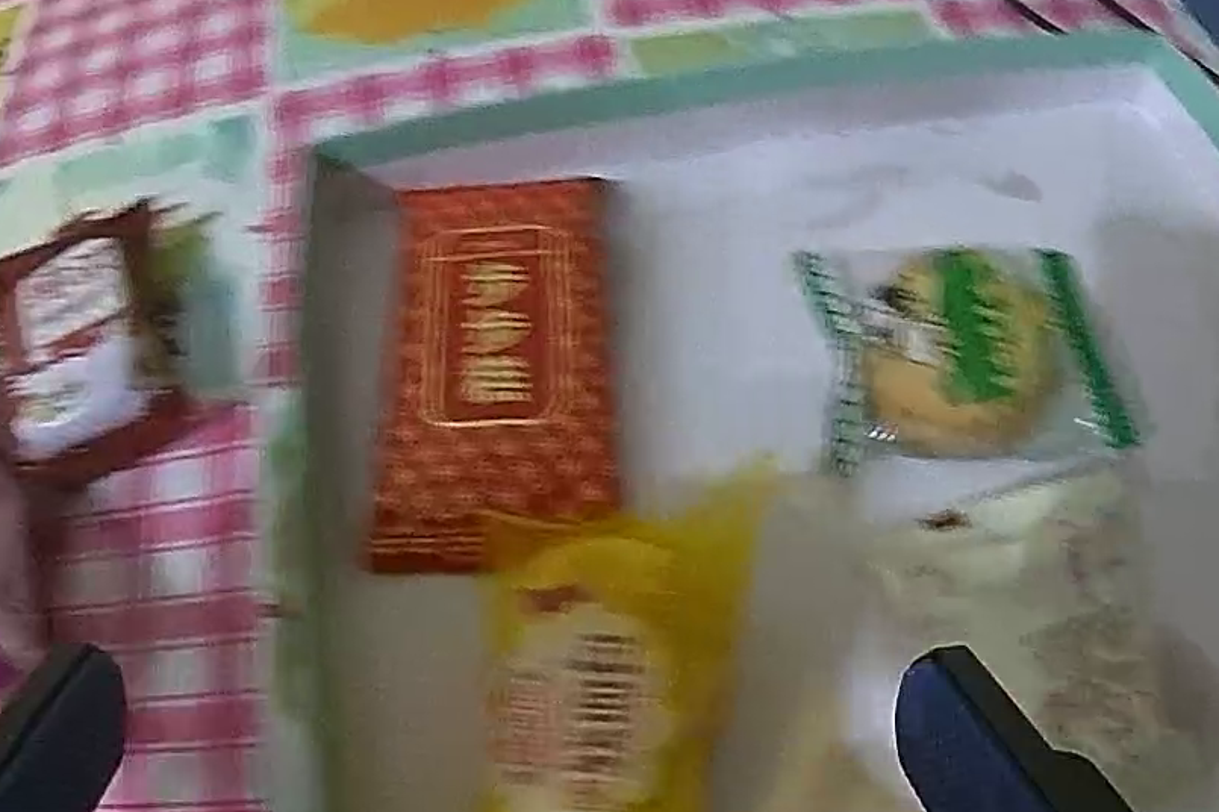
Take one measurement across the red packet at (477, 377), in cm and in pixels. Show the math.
Actual span ≈ 5.6 cm
Opposite edges: (388, 382), (615, 370)
Span in pixels = √((615 − 388)² + (382 − 370)²) = 227 px
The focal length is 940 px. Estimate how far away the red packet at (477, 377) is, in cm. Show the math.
Distance = focal length × actual span / span in pixels = 940 × 5.6 / 227 = 23.2 cm
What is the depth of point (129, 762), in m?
0.198
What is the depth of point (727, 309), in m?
0.242
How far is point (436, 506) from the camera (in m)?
0.214
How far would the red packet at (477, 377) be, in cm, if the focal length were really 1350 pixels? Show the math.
Distance = focal length × actual span / span in pixels = 1350 × 5.6 / 227 = 33.3 cm
